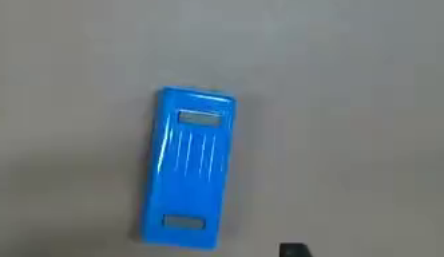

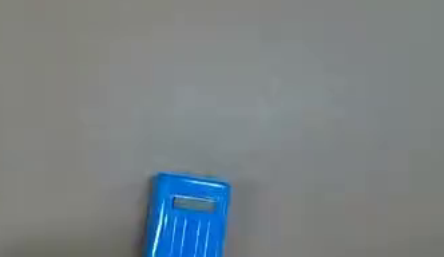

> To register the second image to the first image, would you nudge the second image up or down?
up
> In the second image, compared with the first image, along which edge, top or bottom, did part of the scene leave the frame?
bottom
